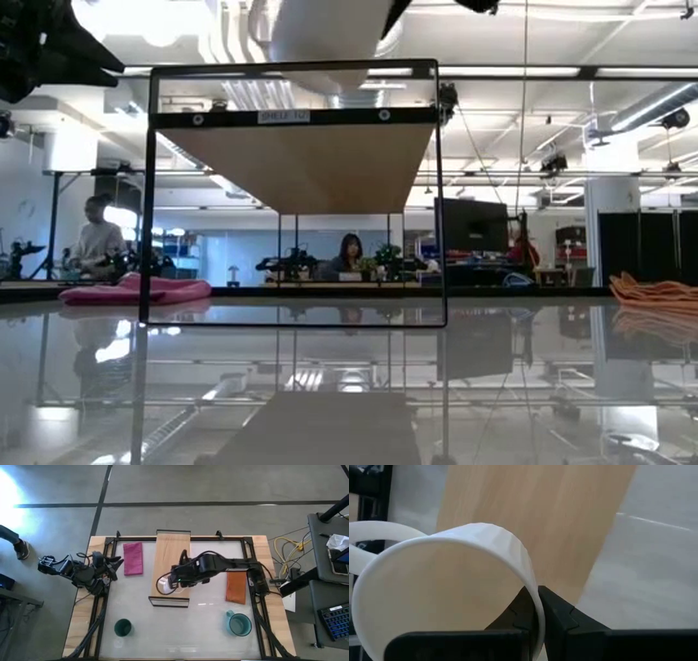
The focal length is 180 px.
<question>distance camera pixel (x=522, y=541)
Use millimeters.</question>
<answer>200 mm</answer>
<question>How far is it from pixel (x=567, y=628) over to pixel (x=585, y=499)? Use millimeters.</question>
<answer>151 mm</answer>
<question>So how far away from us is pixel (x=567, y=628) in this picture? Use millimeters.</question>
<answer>61 mm</answer>
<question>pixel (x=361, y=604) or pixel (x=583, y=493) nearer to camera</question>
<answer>pixel (x=361, y=604)</answer>
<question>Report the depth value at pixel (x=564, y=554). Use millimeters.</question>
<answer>191 mm</answer>
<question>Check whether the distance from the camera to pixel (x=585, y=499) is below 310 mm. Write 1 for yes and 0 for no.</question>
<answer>1</answer>
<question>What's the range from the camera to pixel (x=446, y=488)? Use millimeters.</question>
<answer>217 mm</answer>
